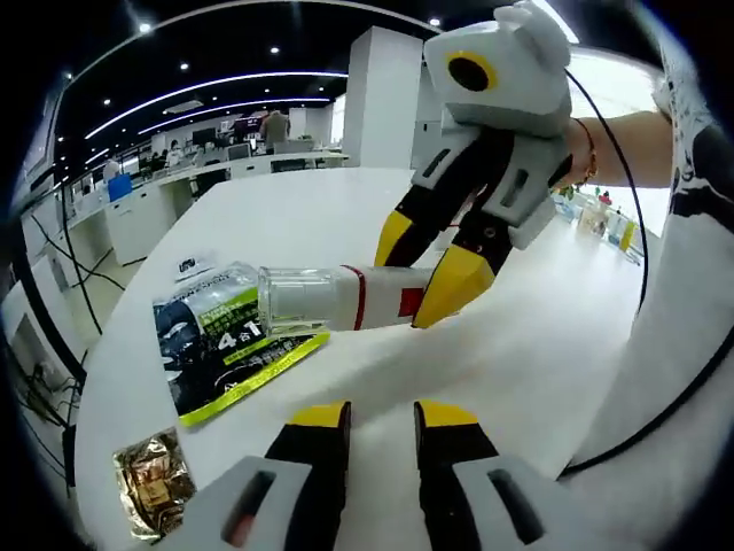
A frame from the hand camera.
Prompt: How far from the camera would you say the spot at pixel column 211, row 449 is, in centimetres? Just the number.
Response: 8.4

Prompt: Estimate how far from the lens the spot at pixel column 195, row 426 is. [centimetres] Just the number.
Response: 9.2

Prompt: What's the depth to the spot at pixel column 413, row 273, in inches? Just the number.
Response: 4.9

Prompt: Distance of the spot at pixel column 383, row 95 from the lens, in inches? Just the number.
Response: 80.7

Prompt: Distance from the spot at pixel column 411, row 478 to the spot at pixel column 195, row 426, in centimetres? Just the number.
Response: 12.0

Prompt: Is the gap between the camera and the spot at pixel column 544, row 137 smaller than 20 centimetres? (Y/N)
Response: Y

